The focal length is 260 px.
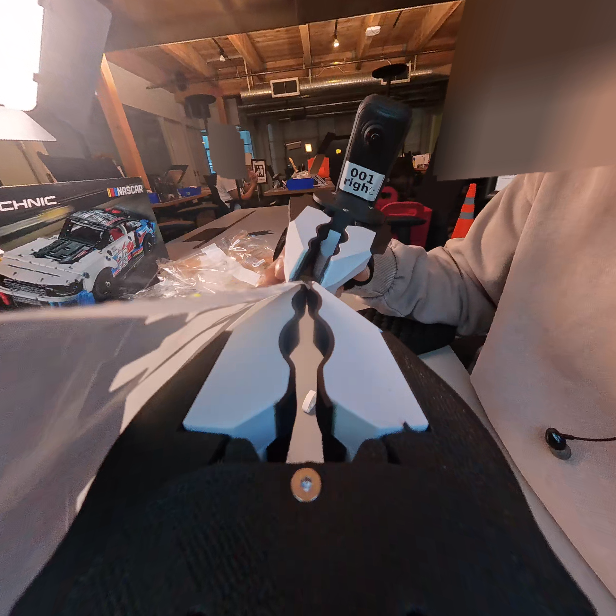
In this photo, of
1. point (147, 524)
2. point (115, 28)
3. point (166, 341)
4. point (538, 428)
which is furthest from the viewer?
point (115, 28)

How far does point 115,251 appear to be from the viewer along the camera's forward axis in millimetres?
577

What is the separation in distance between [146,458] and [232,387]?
0.080 feet

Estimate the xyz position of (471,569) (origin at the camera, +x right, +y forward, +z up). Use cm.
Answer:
(2.5, 4.0, -4.1)

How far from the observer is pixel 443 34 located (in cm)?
479.6

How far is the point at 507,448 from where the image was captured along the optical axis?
23.5 cm

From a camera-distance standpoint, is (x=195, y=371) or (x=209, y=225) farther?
(x=209, y=225)

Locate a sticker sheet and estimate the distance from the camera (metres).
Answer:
(100,350), 0.104 metres

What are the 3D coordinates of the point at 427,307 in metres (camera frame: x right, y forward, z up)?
(0.172, 0.373, 0.001)

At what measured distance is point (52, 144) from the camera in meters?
0.482

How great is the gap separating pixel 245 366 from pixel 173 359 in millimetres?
37

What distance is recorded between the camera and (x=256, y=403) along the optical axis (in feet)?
0.229

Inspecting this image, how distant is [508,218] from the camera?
311mm

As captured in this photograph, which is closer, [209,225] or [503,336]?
[503,336]

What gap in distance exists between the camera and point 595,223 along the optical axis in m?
0.204

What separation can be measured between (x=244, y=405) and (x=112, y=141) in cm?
493.2

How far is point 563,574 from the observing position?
4.3cm

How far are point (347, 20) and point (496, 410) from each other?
6608mm
